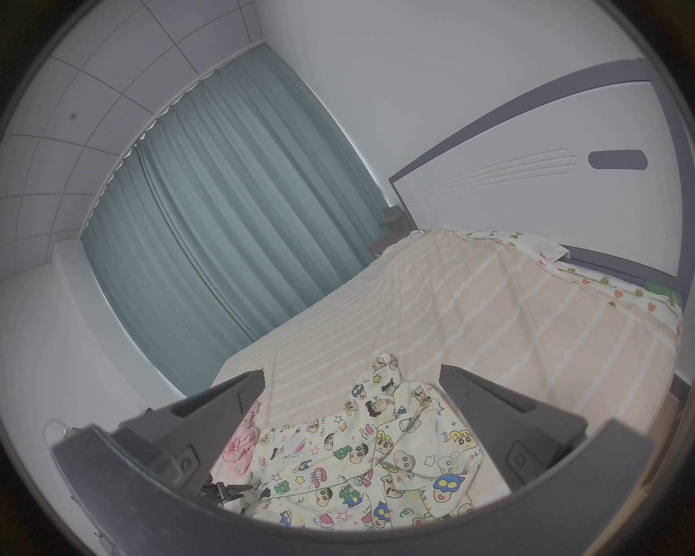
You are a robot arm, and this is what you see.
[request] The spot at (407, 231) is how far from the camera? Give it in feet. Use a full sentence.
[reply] The estimated depth of the spot at (407, 231) from the camera is 5ft.
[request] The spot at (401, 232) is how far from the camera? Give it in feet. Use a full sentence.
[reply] The estimated depth of the spot at (401, 232) from the camera is 5ft.
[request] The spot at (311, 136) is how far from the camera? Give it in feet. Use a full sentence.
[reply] The estimated depth of the spot at (311, 136) from the camera is 4ft.
